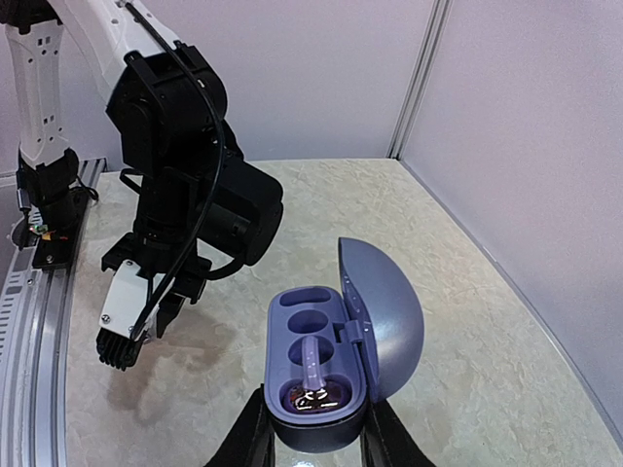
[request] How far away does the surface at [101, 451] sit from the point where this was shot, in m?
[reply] Roughly 0.24 m
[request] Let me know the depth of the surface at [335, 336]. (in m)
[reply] Roughly 0.10 m
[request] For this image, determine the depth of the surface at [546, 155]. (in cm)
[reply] Roughly 47 cm
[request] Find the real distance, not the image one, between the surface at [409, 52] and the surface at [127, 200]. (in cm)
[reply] Roughly 70 cm
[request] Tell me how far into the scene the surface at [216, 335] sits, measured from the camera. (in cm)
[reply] Roughly 38 cm
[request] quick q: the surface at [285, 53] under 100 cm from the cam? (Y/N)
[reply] Y
